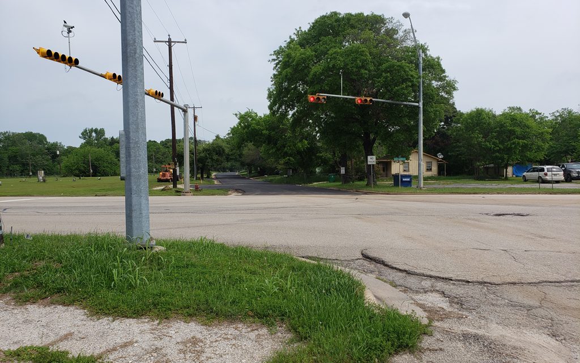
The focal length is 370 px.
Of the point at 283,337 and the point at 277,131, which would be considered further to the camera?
the point at 277,131

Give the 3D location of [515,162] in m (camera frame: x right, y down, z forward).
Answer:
(30.37, -2.56, 49.97)

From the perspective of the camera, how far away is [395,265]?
20.0 feet

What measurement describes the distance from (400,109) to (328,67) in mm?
5812

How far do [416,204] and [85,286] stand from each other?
45.1ft

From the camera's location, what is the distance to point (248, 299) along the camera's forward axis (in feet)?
13.0

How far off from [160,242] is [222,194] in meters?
20.4

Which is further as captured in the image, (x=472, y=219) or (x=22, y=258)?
(x=472, y=219)

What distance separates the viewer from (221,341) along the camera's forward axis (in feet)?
10.7

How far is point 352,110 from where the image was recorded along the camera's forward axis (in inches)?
1011

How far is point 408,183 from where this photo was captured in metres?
28.4

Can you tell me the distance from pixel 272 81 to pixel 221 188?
35.2ft

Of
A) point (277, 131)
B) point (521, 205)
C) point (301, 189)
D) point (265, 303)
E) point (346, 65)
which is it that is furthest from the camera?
point (277, 131)

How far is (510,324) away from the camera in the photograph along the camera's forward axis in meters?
3.86

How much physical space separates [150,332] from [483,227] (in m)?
8.78

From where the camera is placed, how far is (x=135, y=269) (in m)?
4.64

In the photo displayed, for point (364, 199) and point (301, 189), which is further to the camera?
point (301, 189)

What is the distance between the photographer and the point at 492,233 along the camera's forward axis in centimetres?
866

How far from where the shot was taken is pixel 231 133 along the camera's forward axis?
203 ft

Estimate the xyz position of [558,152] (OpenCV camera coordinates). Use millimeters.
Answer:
(36729, -3986, 50625)

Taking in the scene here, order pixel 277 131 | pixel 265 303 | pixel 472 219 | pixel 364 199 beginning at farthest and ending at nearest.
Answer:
1. pixel 277 131
2. pixel 364 199
3. pixel 472 219
4. pixel 265 303

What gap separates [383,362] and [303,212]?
9.89 meters

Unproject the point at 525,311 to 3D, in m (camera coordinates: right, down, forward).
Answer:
(2.68, 1.48, 4.21)
